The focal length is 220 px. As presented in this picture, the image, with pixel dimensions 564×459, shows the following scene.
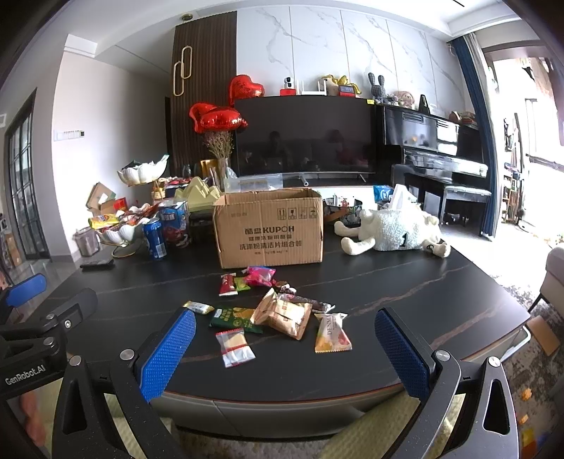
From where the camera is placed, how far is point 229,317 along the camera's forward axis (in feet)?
1.091

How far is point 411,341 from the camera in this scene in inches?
2.85

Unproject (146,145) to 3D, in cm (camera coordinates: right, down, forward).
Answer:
(-221.2, -155.8, 269.6)

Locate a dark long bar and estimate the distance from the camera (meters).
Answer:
(314, 304), 0.347 meters

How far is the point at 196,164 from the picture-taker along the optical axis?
1.799 metres

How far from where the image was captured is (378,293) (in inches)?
15.10

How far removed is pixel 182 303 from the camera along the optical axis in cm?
37.9

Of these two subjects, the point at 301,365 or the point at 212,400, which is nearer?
the point at 212,400

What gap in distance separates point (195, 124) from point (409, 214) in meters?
1.827

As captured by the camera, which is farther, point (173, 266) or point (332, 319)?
point (173, 266)

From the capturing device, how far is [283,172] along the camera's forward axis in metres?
1.834

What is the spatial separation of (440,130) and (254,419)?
2.415 m

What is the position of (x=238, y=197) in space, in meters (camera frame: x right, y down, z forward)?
(-0.125, -0.121, 0.567)

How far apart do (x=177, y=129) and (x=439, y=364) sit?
7.445 ft

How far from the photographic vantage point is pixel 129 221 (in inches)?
22.20

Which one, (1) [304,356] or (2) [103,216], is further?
(2) [103,216]

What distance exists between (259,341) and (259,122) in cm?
178.1

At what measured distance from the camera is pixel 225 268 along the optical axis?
48.5cm
